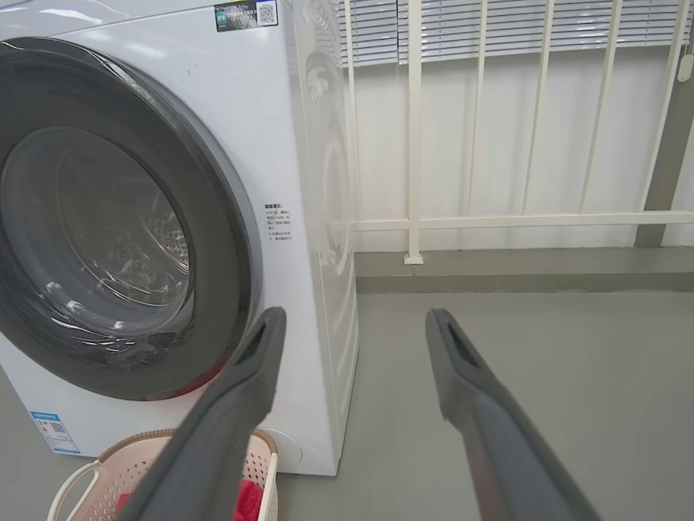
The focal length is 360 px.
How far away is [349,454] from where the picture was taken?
663 millimetres

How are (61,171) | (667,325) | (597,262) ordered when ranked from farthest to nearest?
1. (597,262)
2. (667,325)
3. (61,171)

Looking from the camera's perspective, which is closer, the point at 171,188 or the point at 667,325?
the point at 171,188

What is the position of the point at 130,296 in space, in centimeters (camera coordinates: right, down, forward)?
(-35.2, 5.8, 56.4)

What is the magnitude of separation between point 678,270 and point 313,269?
1.371 meters

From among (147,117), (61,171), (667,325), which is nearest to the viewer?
(147,117)

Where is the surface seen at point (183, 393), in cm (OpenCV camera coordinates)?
(-25.6, 20.7, 53.2)

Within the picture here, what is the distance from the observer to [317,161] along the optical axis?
517 millimetres

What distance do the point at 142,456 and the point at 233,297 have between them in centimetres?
35.6

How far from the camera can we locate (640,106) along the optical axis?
4.132ft

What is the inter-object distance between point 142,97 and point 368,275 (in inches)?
40.35

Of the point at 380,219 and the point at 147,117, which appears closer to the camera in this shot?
the point at 147,117

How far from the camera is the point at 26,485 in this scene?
632 millimetres

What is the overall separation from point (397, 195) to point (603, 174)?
0.768 metres

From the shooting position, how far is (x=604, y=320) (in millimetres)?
1057

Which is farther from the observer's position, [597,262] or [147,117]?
[597,262]

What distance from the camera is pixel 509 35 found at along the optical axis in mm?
1227

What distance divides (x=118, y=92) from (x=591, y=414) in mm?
975

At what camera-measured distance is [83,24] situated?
39.5 cm

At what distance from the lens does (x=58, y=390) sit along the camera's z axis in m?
0.602

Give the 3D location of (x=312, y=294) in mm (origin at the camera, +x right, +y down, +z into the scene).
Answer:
(-47, 46, 474)

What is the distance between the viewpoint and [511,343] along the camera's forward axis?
38.73 inches

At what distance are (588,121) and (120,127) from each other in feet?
4.772
